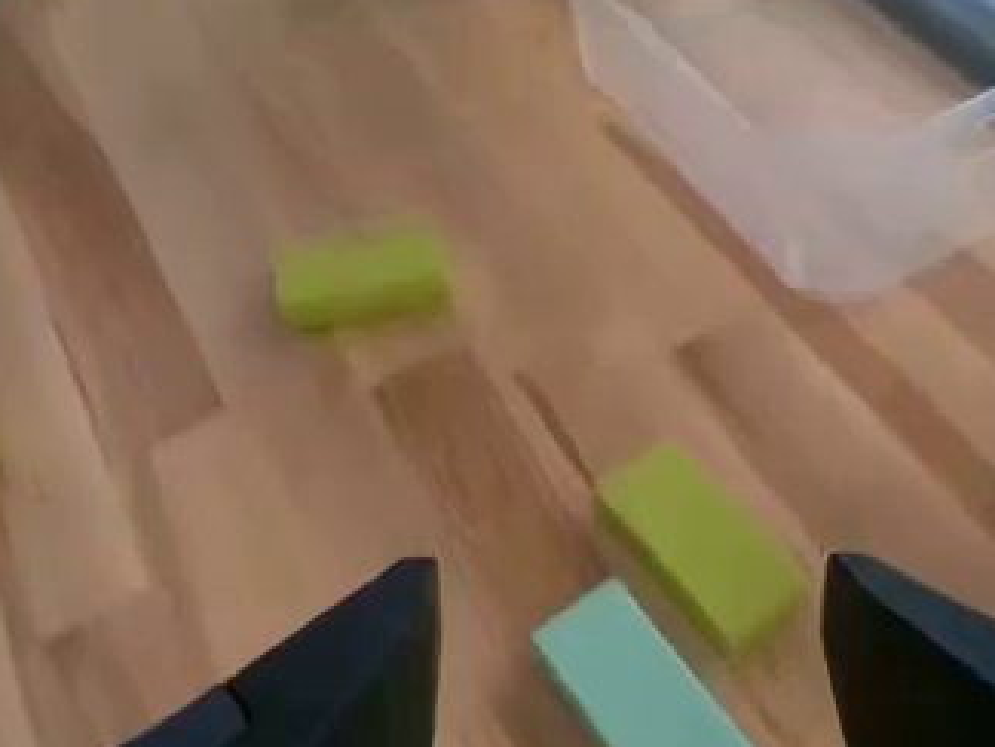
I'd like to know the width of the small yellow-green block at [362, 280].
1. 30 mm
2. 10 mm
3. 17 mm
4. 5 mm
1
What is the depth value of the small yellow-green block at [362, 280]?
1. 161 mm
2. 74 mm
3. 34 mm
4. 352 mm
4
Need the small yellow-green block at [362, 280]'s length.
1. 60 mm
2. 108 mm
1
